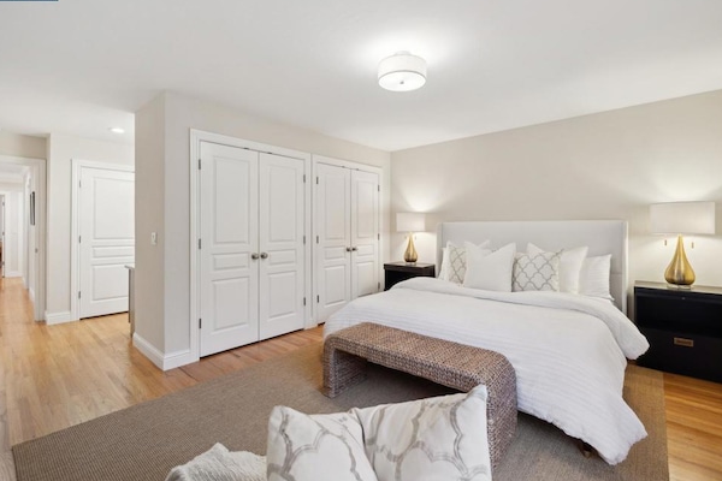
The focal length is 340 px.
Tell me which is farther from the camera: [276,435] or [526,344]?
[526,344]

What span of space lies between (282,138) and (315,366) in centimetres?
243

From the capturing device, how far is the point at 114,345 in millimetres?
3608

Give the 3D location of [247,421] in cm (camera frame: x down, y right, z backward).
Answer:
(114, -71, -219)

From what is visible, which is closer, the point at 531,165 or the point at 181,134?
the point at 181,134

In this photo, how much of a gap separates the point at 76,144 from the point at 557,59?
5.46 metres

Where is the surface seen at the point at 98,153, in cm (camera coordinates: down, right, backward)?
(-117, -351, -467)

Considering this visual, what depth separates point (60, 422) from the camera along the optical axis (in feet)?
7.22

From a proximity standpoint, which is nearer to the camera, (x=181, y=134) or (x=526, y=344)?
(x=526, y=344)

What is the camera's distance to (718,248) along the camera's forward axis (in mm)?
2871

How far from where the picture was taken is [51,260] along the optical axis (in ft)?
14.3

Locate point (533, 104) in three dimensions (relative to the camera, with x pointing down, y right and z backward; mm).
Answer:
(-1288, 1630, -3201)

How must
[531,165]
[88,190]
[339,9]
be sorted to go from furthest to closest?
[88,190], [531,165], [339,9]

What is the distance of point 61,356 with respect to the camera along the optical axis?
3313 millimetres

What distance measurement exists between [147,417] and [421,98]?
3.21 meters

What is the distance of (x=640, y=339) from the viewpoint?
7.69 feet

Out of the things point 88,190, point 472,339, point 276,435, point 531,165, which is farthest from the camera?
point 88,190

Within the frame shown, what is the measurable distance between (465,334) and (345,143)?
10.3ft

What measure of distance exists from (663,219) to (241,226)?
12.4ft

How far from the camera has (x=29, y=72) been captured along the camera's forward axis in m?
2.64

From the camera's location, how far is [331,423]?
851 millimetres

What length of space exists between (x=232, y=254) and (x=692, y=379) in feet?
13.4

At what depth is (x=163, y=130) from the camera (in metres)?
3.00
